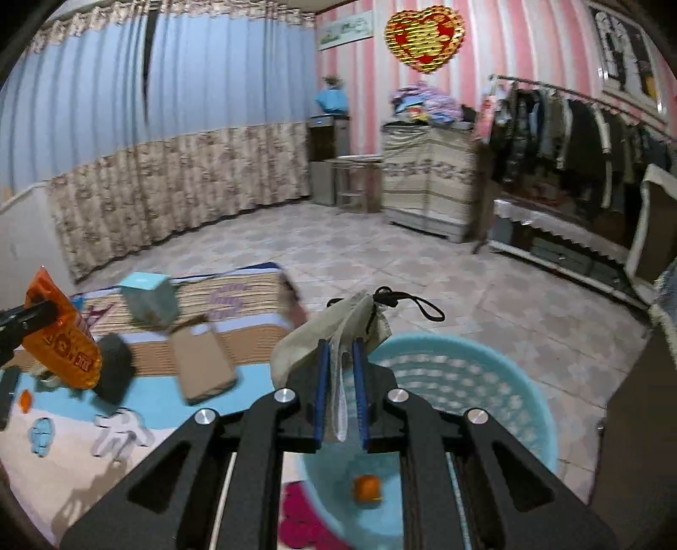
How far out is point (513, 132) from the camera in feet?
3.958

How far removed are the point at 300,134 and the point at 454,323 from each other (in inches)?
103.96

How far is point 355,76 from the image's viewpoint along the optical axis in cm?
223.5

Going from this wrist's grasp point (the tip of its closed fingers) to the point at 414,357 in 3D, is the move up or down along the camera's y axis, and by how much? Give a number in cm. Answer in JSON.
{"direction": "down", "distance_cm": 5.9}

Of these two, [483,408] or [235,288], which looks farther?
[235,288]

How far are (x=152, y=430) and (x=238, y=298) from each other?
25.6 cm

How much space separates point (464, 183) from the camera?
1.638 meters

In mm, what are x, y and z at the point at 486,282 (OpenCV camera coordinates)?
(864, 26, 1364)

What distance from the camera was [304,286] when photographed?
4.496 ft

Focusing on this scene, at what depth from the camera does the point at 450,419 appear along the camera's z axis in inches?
2.58

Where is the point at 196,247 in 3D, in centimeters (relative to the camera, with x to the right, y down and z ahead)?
(-118.9, -25.6, 193.1)

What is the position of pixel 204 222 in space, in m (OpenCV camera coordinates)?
(-1.369, -0.565, 2.357)

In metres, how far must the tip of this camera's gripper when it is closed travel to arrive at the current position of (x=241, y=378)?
0.189

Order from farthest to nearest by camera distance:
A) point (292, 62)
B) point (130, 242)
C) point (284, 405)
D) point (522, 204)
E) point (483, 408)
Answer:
point (292, 62) → point (130, 242) → point (522, 204) → point (483, 408) → point (284, 405)

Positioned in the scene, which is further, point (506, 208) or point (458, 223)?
point (458, 223)

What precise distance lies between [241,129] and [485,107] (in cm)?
222.1

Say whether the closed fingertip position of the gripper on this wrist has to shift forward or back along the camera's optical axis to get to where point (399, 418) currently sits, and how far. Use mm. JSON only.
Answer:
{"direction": "back", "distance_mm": 60}

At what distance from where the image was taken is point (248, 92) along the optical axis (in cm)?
206.0

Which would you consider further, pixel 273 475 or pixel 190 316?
pixel 190 316

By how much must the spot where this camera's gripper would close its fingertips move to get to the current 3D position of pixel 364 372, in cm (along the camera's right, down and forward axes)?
(0.8, -0.2, -3.8)

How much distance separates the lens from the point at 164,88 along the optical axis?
1453 millimetres

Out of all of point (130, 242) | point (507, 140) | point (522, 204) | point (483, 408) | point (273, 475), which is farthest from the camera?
point (130, 242)

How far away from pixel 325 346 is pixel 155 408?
0.832 feet

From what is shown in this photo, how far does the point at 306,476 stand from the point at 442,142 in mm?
1984

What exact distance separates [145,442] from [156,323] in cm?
21.4

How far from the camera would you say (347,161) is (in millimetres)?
2360

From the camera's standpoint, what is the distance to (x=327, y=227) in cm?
220.5
